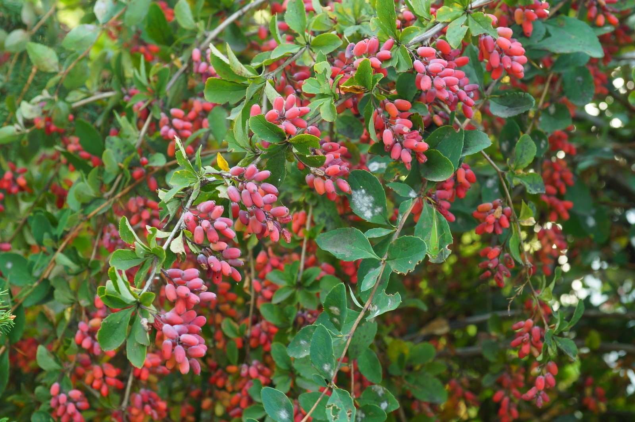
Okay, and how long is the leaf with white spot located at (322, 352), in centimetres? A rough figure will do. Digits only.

3

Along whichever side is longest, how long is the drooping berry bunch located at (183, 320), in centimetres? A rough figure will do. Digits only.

6

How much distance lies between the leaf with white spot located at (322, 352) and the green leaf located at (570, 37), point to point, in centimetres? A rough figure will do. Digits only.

30

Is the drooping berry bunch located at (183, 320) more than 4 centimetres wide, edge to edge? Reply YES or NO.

NO.

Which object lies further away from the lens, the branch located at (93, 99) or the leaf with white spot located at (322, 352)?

branch

